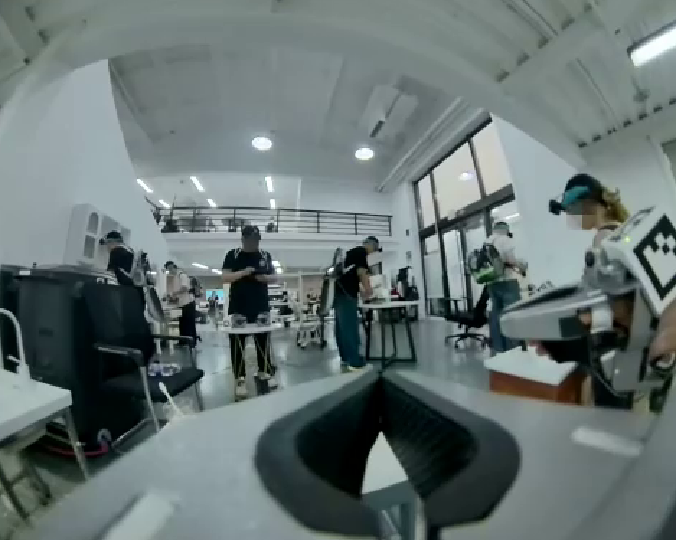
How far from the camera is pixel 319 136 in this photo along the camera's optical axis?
6.396 m

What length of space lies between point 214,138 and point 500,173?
8.107 m

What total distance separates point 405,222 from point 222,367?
258.60 inches

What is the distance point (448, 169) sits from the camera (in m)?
5.335

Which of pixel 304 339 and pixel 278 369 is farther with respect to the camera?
pixel 304 339

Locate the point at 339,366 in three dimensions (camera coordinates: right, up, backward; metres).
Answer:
(-0.004, -1.245, -2.693)

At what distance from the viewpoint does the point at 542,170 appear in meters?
2.474

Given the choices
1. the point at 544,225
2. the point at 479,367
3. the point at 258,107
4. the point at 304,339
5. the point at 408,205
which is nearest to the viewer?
the point at 479,367

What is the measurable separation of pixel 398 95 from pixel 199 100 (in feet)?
17.287

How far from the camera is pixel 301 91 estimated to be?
4.807 meters

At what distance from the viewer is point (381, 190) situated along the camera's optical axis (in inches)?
317.92

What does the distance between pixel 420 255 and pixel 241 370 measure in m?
6.131

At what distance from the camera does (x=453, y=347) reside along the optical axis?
291.7cm

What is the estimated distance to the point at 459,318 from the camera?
10.350 feet

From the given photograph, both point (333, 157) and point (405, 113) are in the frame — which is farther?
point (333, 157)

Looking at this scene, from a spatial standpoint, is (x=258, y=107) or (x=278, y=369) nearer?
(x=278, y=369)

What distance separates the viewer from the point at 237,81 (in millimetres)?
4310

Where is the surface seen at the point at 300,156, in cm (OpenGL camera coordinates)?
(-139.7, 395.9, -715.7)

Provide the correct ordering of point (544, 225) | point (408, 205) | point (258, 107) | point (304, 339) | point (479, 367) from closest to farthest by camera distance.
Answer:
point (479, 367)
point (544, 225)
point (304, 339)
point (258, 107)
point (408, 205)

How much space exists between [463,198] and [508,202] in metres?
1.385

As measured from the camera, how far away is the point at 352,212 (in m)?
7.895

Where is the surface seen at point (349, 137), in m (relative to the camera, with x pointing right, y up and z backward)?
(0.265, 4.293, -6.405)

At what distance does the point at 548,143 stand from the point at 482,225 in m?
2.906
